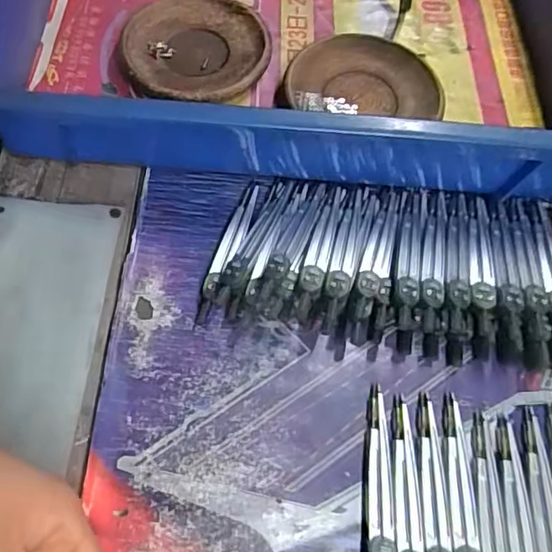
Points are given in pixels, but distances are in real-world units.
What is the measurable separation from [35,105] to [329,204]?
7.91 inches

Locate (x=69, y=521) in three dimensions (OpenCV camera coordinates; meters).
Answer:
(-0.094, 0.111, 0.237)

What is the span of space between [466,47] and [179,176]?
26.3cm

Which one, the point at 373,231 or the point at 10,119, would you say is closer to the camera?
the point at 10,119

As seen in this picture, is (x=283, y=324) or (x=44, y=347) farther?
(x=283, y=324)

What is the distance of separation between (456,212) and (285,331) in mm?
146

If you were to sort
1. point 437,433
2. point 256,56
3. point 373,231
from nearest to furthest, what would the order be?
point 437,433
point 373,231
point 256,56

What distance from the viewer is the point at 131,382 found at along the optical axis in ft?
1.033

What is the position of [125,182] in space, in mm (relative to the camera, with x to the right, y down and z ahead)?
(-109, -67, 368)

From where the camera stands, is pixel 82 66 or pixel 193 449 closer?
pixel 193 449

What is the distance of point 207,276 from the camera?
1.135 feet

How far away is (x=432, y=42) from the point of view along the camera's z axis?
0.457 metres

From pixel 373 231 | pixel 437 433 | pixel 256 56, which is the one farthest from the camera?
pixel 256 56

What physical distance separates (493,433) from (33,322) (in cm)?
27.9

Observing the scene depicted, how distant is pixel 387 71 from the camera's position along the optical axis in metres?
0.428

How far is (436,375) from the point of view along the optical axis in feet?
1.155

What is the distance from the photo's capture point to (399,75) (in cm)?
42.9

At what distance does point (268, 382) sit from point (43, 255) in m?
0.160

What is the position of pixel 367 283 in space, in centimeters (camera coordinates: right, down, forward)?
(5.2, 0.4, 33.6)

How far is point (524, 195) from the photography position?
1.326 ft

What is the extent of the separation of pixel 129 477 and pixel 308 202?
0.683 ft

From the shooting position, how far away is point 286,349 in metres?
0.342

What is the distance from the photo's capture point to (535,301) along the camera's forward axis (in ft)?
1.146
